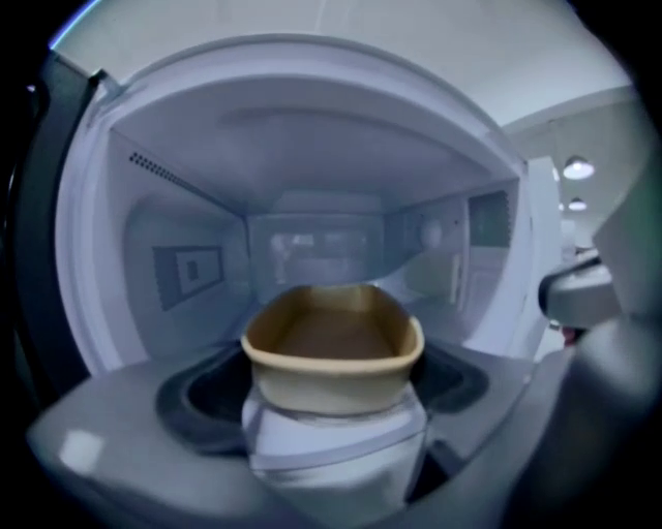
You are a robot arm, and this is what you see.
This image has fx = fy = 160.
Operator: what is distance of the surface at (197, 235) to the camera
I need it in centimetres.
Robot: The depth is 14.5 cm.
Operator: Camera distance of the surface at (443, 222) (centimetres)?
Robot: Around 18.0 cm.
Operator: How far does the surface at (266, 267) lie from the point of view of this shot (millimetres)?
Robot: Approximately 303 mm.
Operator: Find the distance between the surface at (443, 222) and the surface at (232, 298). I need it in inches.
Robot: Looks like 12.9 in.
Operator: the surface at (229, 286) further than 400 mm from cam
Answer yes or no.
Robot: no
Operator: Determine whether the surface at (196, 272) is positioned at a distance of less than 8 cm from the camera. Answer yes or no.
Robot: no
